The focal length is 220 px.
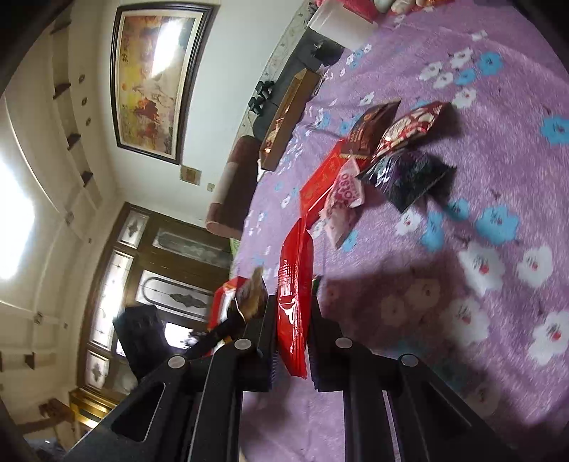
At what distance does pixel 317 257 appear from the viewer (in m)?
0.208

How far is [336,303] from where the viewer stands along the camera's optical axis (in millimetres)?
156

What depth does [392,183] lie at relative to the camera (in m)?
0.111

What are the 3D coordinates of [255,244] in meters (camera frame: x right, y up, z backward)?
(-0.073, 0.001, -0.467)

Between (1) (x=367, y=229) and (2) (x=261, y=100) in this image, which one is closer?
(1) (x=367, y=229)

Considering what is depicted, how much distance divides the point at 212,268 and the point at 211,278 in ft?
0.560

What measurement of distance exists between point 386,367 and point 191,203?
3.389m

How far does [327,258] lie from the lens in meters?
0.190

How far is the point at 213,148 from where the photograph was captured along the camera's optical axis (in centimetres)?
209.5

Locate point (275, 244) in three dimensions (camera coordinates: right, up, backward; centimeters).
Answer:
(-2.3, 0.1, -34.1)

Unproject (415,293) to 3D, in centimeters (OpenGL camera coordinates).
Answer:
(6.4, -2.5, -9.6)

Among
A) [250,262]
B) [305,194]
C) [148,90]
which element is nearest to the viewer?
[305,194]

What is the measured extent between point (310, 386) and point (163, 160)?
2886 mm

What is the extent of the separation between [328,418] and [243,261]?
46.3cm

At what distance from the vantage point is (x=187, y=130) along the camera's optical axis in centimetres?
186.7

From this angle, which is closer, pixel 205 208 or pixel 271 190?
pixel 271 190

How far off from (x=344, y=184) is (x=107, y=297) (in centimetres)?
369.7

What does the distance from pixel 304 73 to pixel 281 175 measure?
277 millimetres

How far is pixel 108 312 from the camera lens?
232.0 centimetres

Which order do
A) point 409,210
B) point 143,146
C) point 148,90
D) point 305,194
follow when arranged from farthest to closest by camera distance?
1. point 143,146
2. point 148,90
3. point 305,194
4. point 409,210

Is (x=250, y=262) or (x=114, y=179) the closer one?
(x=250, y=262)

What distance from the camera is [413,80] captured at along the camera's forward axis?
0.412 feet

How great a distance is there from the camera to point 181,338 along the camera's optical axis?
2705 mm
